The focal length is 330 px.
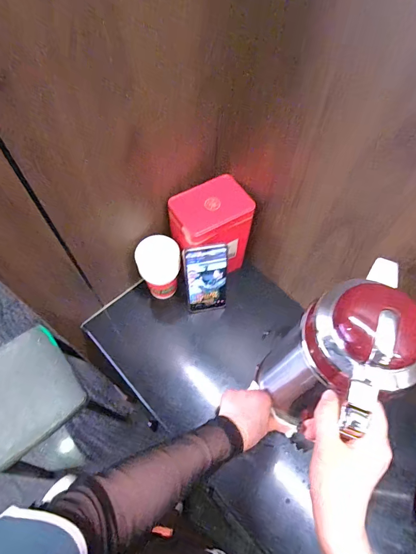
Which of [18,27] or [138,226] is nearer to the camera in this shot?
[18,27]

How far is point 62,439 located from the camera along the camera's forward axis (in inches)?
51.00

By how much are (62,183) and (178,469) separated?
1.247 feet

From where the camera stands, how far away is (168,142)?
502mm

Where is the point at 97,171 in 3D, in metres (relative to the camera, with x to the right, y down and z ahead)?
(-0.150, -0.143, 0.444)

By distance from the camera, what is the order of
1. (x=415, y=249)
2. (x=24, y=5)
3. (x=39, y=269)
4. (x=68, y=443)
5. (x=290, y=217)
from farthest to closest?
(x=68, y=443) > (x=290, y=217) > (x=39, y=269) > (x=415, y=249) > (x=24, y=5)

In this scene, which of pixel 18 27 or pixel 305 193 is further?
pixel 305 193

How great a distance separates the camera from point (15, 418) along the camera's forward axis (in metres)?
0.93

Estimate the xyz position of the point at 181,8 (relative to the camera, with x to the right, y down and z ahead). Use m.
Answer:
(-0.031, -0.309, 0.377)

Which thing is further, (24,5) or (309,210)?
(309,210)

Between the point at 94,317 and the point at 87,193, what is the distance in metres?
0.31

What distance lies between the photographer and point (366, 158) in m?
0.38

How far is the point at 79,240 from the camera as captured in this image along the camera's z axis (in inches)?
19.52

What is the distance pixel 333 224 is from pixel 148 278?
33.1 cm

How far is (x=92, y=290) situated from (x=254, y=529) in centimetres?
46.5

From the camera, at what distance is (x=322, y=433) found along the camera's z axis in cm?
31.4

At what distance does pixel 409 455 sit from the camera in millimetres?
555

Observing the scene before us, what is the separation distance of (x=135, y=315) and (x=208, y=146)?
41.1cm

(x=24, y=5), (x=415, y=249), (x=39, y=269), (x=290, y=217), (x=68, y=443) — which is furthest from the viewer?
(x=68, y=443)

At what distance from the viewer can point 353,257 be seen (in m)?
0.49

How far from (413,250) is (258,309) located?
44.6 cm

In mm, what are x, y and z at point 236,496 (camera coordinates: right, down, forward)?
(45, 346, 517)

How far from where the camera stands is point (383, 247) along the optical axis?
44.0cm
